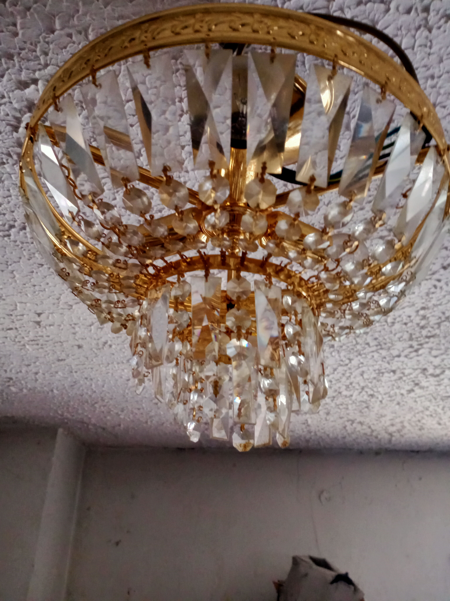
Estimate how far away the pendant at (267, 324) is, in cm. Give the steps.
Opposite edges: (265, 282), (268, 367)
Physical size ≈ 4.8 cm
Size in the image = sqrt((268 - 265)^2 + (367 - 282)^2) = 85 px
Focal length ≈ 490 px
Distance from the camera = focal length * physical size / size in the image = 490 * 4.8 / 85 = 27.7 cm
